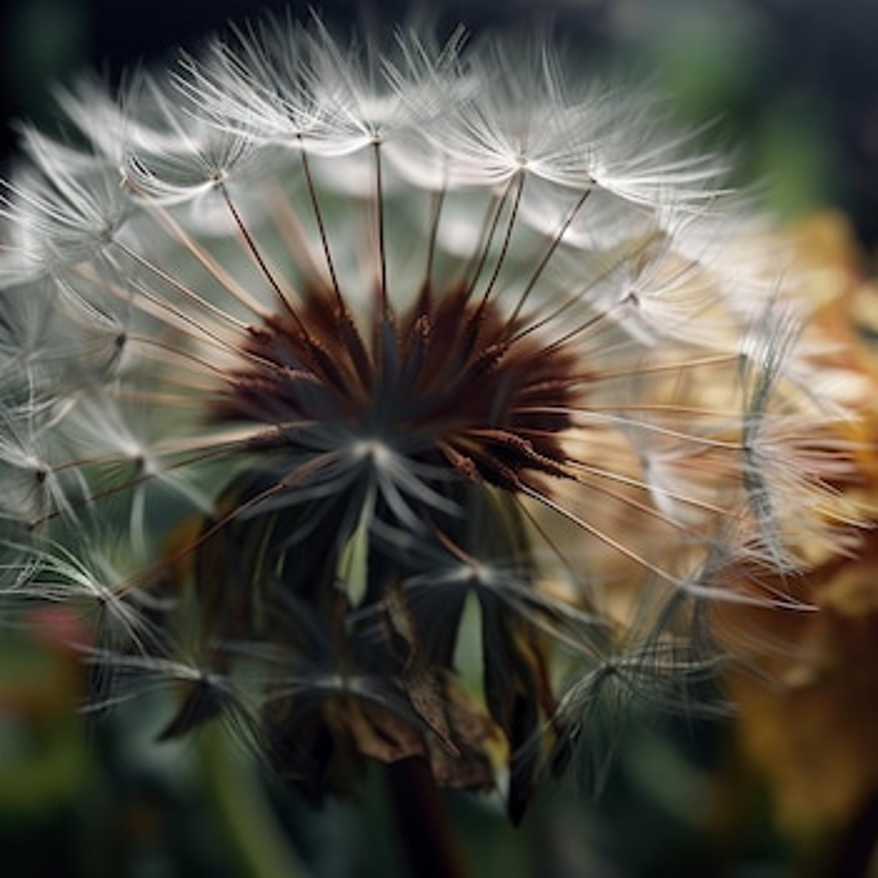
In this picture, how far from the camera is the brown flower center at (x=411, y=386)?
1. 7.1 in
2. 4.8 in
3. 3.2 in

2

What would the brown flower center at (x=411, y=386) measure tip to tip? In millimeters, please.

17 mm

